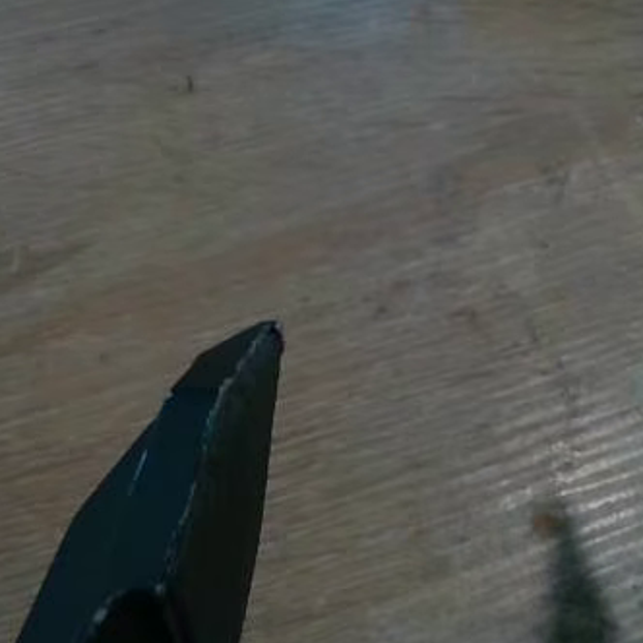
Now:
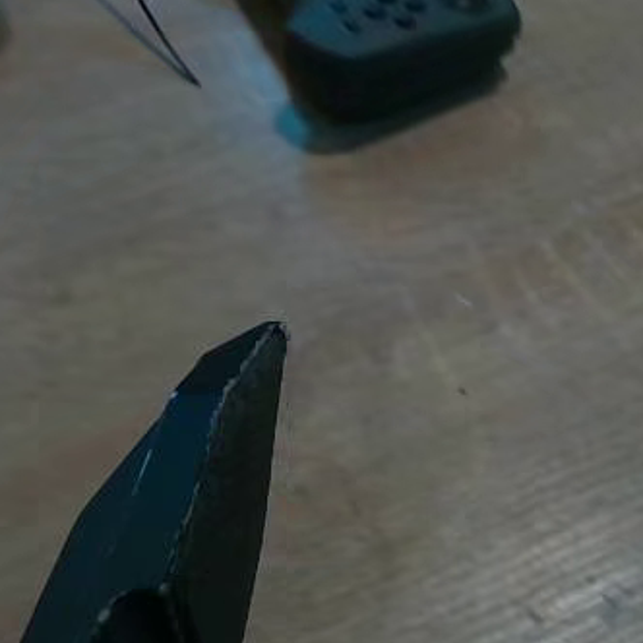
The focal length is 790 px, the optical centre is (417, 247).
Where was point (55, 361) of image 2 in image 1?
[183, 154]
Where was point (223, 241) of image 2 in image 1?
[367, 38]
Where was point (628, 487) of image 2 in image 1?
out of view
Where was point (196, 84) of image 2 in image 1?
out of view
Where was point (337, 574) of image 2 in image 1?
[518, 406]
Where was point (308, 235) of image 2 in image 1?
[464, 39]
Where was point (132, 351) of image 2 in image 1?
[270, 150]
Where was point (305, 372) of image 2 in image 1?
[468, 187]
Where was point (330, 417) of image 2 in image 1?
[500, 237]
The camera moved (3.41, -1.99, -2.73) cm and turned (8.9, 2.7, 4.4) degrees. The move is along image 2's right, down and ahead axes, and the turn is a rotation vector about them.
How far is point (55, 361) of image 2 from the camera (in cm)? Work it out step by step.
Match in image 1: (183, 154)
Lens distortion: small
Without the rotation = (183, 154) rotated by (-8.9, -2.7, -4.4) degrees = (141, 296)
Disparity in x = 141 - 55 = 86 px
Pixels from centre = 141 - 417 = -276 px
Depth = (focal length · move right - pixels from centre · move ahead) / disparity = (790 · 3.41 - (-276) · (-2.73)) / 86 = (2693.9 - 753.48) / 86 = 1940.42 / 86 = 22.6 cm
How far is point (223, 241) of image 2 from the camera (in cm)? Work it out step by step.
Match in image 1: (367, 38)
Lens distortion: small
Without the rotation = (367, 38) rotated by (-8.9, -2.7, -4.4) degrees = (320, 170)
Disparity in x = 320 - 223 = 97 px
Pixels from centre = 320 - 417 = -97 px
Depth = (focal length · move right - pixels from centre · move ahead) / disparity = (790 · 3.41 - (-97) · (-2.73)) / 97 = (2693.9 - 264.81) / 97 = 2429.09 / 97 = 25.0 cm
